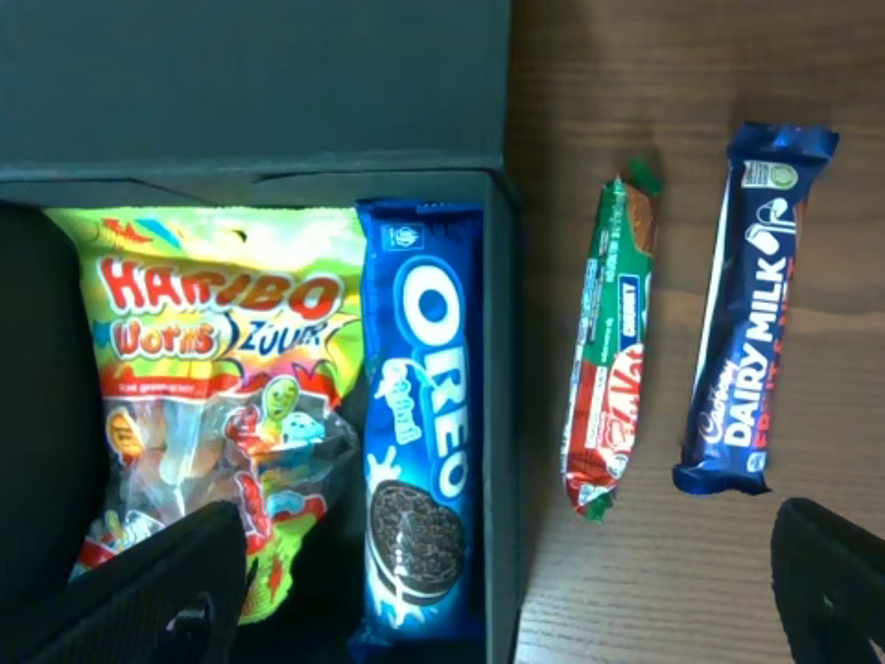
[request] To give the green-and-red packet at (614, 296) more sideways clearance from the Oreo packet at (423, 266), which way should the green-and-red packet at (614, 296) be slid in the image, right or left?
A: left
B: right
[reply] B
[request] If the gripper slid straight sideways into the green-and-red packet at (614, 296), which side of the green-and-red packet at (614, 296), as the camera sees it, would not take the hit, right or left?
A: left
B: right
[reply] B
